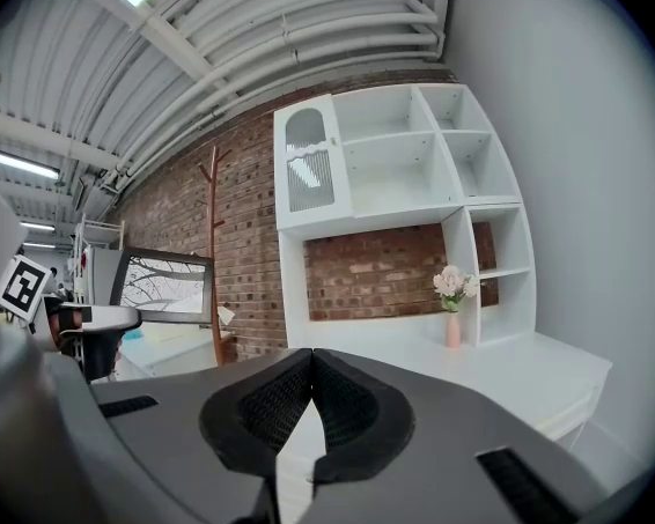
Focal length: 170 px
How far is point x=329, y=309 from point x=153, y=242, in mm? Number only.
1939
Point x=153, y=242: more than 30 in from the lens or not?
Yep.
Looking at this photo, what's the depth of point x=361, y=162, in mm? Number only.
770
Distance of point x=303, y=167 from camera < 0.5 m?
Nope.
